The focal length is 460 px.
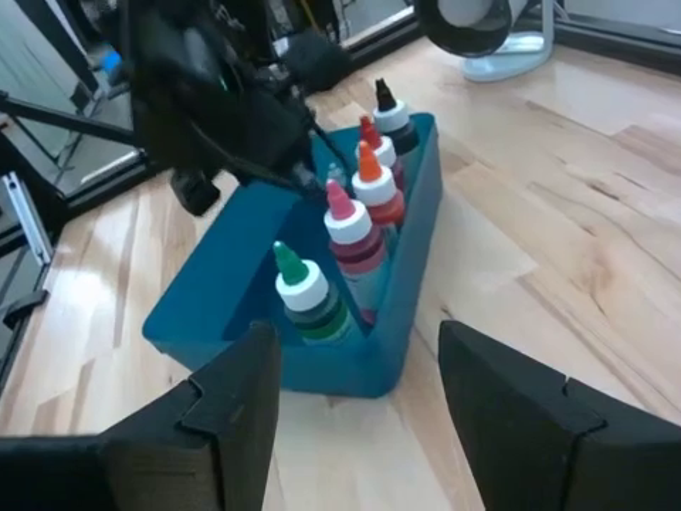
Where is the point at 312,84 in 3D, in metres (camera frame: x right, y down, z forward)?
(-0.023, -0.140, 0.377)

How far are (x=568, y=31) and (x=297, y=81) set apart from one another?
362 millimetres

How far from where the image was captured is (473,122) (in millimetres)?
507

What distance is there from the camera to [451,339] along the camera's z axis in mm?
97

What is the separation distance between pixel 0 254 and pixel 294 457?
713mm

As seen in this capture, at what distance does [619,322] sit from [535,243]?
8.7cm

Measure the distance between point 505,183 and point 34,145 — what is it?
5012mm

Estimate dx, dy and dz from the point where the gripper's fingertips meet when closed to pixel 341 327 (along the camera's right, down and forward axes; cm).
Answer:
(-0.5, 2.3, 16.5)

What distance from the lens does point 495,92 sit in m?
0.54

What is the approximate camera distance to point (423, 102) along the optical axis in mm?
583

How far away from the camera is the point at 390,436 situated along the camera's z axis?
279 mm

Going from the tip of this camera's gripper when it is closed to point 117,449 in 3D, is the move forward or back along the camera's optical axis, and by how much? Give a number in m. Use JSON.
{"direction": "back", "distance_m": 0.074}

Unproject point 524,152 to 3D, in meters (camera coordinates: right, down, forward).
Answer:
(0.171, -0.096, 0.437)

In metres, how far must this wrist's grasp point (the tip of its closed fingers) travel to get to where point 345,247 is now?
0.17

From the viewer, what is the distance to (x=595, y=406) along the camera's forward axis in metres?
0.07

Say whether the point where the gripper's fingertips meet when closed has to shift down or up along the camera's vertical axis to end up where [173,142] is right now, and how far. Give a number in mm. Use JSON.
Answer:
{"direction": "up", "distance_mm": 88}

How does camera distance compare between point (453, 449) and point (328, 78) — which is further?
point (328, 78)

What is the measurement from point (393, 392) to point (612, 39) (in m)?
0.45

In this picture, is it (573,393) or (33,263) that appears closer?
(573,393)

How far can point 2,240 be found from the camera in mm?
741

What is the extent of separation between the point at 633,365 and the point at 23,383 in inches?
20.92

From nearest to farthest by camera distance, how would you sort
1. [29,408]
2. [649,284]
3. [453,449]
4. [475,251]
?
[453,449]
[649,284]
[475,251]
[29,408]

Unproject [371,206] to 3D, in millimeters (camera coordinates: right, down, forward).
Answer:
(19, -32, 301)

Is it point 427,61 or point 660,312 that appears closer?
point 660,312

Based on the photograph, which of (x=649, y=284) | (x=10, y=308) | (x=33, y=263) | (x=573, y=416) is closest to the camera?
(x=573, y=416)

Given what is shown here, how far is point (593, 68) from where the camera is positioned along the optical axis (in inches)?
19.62

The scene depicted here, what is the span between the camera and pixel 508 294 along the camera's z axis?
32.6 cm
